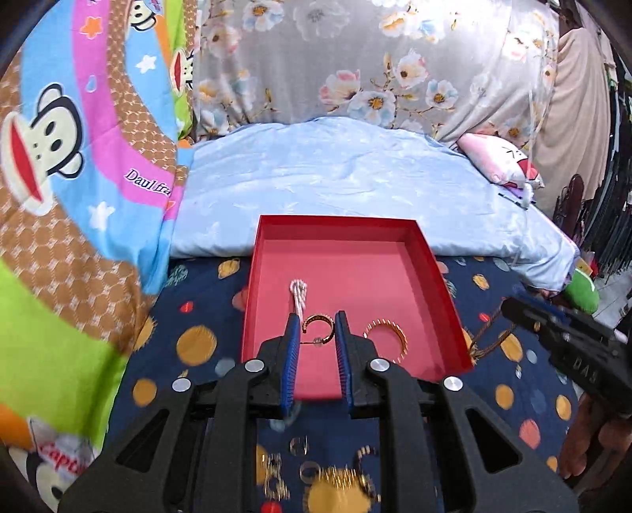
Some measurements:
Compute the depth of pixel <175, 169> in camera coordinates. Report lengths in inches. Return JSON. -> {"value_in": 19}
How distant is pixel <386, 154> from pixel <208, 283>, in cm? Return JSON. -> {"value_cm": 74}
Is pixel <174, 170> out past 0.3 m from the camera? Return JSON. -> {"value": true}
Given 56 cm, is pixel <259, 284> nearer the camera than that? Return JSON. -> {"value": true}
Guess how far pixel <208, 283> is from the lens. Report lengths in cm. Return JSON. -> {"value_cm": 34}
